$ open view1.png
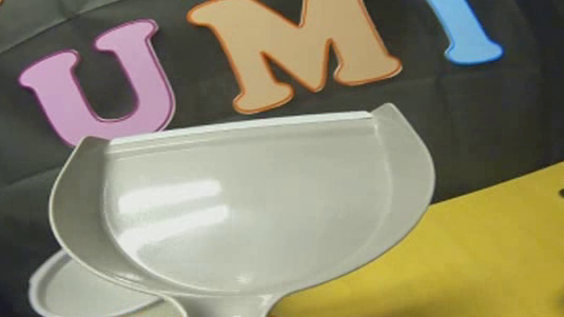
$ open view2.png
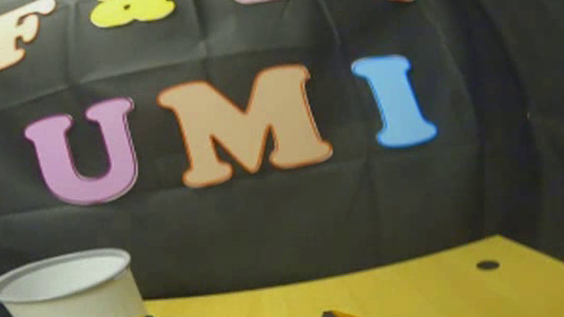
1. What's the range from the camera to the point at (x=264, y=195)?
635 mm.
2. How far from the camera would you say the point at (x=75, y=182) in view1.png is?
159 mm.
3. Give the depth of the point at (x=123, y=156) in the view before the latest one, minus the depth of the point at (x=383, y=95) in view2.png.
-479 mm.
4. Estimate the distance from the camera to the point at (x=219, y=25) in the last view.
636 mm.
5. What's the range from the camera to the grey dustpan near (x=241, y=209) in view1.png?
169 mm.
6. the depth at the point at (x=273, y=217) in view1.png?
166 mm.
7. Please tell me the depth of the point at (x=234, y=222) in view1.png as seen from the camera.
164 mm.
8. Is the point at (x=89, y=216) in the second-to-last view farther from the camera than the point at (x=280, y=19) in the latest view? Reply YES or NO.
NO.
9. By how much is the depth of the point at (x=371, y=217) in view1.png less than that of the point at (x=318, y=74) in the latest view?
484 mm.
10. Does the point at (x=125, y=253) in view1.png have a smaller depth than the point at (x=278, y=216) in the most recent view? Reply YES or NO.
YES.
